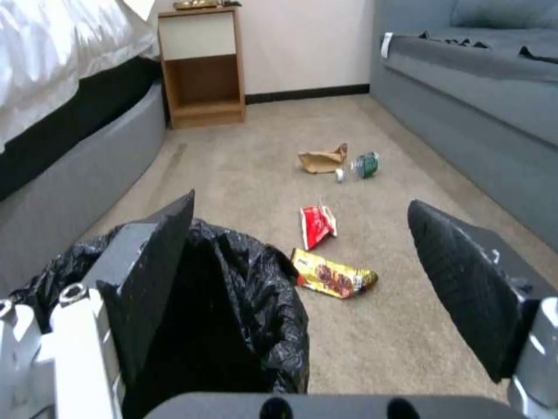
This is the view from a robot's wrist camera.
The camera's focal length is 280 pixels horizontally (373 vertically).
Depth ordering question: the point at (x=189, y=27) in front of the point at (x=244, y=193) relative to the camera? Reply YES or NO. NO.
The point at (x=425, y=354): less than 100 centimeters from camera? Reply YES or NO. YES.
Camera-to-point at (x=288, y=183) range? In camera coordinates, the point at (x=288, y=183) has a depth of 102.8 centimeters.
